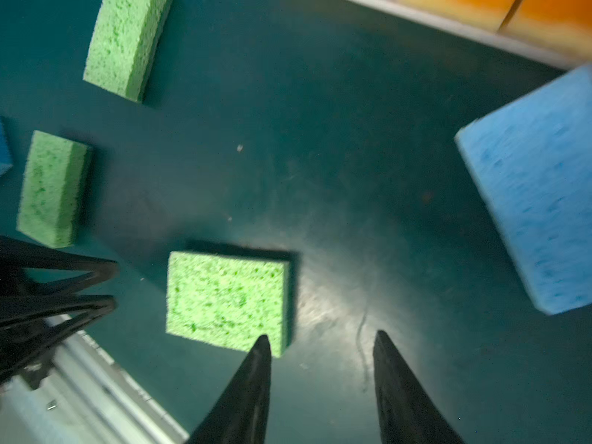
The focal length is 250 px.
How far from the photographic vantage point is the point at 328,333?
0.21m

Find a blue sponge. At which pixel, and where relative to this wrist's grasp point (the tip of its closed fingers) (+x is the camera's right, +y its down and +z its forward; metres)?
(567, 192), offset (0.155, -0.060, 0.037)

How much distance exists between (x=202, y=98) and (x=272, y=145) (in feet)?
0.30

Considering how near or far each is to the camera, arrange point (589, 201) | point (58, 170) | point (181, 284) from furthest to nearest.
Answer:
point (58, 170)
point (181, 284)
point (589, 201)

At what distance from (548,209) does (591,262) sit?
0.04 meters

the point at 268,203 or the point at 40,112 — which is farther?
the point at 40,112

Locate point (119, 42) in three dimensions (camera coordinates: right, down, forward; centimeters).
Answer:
(-18.1, -17.4, 26.3)

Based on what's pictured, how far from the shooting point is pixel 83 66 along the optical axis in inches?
12.54

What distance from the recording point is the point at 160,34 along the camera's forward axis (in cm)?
26.8

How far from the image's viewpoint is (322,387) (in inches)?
8.37

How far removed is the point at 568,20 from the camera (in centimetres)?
11.7

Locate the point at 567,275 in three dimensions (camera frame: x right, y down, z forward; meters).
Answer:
(0.162, 0.030, 0.136)

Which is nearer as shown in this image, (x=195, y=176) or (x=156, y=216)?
(x=195, y=176)

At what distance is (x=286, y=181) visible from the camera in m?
0.22

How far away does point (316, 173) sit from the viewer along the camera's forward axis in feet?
0.68

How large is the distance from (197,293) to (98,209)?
177 millimetres

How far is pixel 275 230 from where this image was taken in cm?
22.5

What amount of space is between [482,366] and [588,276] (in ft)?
0.27
